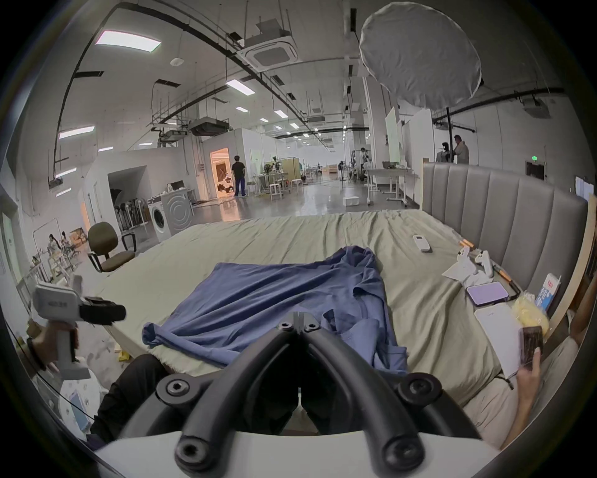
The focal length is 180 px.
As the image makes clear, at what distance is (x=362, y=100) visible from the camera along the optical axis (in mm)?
5246

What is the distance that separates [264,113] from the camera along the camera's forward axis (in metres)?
6.369

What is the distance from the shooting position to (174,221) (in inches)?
95.36

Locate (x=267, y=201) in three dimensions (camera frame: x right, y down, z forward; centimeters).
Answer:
(-91.1, -108.8, 497.8)

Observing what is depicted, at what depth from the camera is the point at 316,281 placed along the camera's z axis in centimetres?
50.8

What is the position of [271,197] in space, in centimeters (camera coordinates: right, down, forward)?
(-81.3, -124.7, 515.1)

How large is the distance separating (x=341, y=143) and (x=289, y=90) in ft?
11.100

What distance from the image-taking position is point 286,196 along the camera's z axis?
17.435 feet

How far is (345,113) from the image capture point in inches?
245.23

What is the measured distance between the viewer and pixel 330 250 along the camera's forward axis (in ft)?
2.297

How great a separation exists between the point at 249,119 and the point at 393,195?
6.722 metres

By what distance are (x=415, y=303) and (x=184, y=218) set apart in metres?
3.229

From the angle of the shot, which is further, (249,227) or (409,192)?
(409,192)

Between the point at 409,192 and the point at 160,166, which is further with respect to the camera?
the point at 160,166

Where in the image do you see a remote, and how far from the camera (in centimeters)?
(421, 244), 61.8 centimeters

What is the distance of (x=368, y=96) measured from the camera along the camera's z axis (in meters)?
4.337

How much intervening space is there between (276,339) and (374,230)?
0.857 m

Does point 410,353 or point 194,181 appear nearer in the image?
point 410,353
